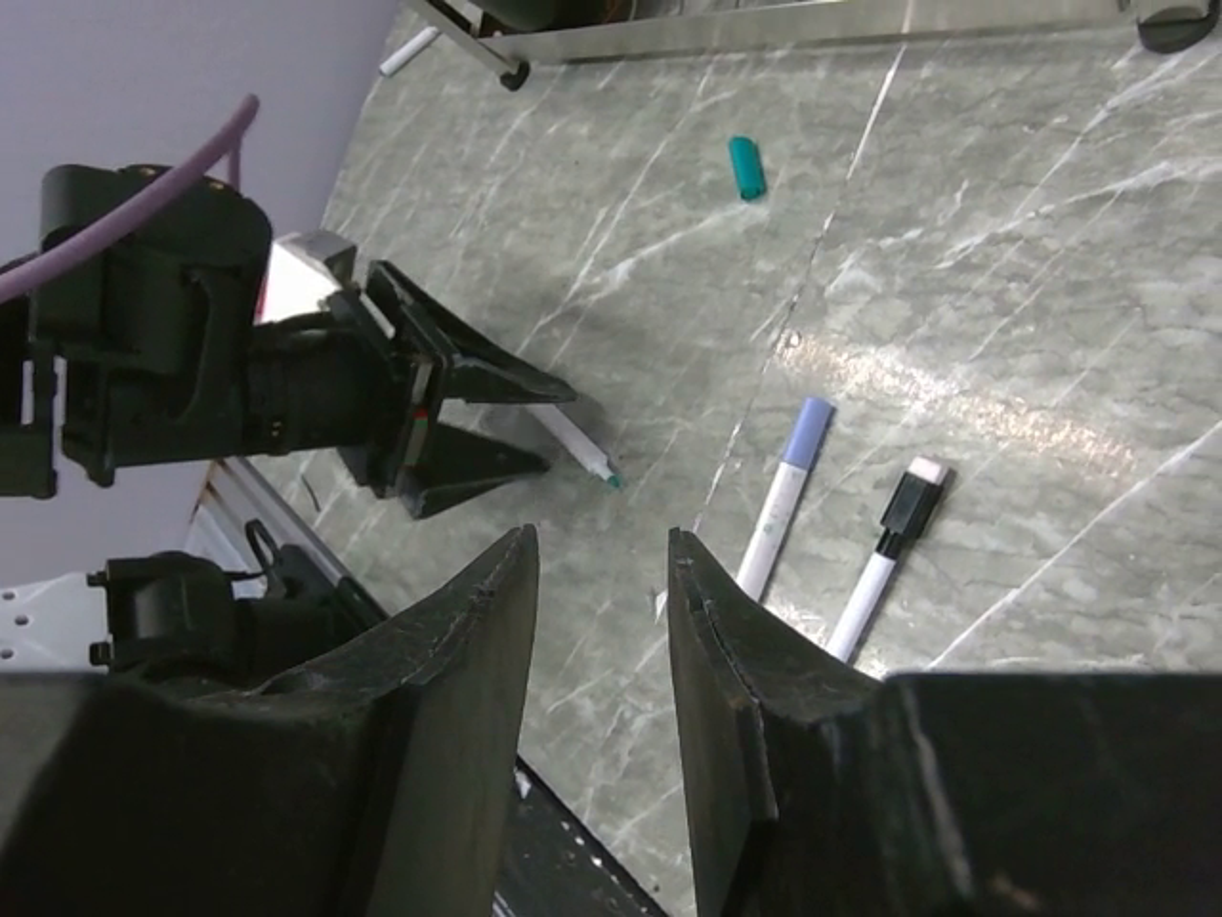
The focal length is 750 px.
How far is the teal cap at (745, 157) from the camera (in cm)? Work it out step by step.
Physical size: about 3.3 cm
Edges: (741, 135), (754, 199)
Apparent size = sqrt((754 - 741)^2 + (199 - 135)^2) = 65 px
Distance from the camera = focal length * physical size / apparent size = 750 * 3.3 / 65 = 38.1 cm
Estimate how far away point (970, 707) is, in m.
0.033
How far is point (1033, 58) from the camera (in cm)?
29.1
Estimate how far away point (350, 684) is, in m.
0.074
